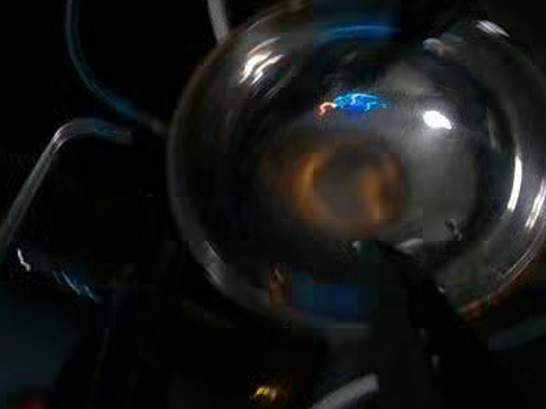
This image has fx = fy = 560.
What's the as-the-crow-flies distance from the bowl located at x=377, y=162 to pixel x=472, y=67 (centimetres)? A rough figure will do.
About 5 cm.
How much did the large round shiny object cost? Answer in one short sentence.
The photo can't show what it cost.
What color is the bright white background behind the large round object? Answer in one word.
Black
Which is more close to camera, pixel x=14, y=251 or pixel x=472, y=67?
Pixel x=472, y=67.
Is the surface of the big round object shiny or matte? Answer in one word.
Shiny
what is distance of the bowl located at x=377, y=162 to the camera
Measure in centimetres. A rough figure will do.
About 23 cm.
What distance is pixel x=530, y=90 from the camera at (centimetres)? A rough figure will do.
About 22 cm.
